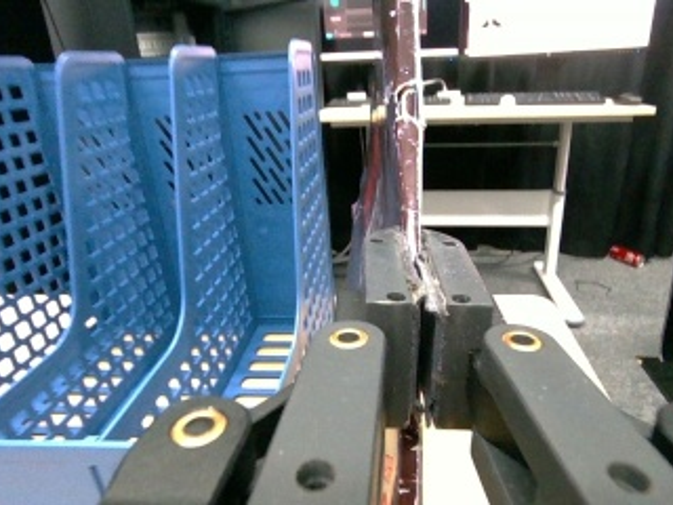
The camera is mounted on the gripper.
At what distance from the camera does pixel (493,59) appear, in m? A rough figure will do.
1.81 metres

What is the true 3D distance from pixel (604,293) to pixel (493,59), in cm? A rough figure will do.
104 centimetres

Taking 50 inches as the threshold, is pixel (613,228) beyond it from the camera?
yep

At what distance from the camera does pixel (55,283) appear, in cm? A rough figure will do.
44 centimetres

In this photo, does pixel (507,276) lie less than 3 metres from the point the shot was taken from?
yep

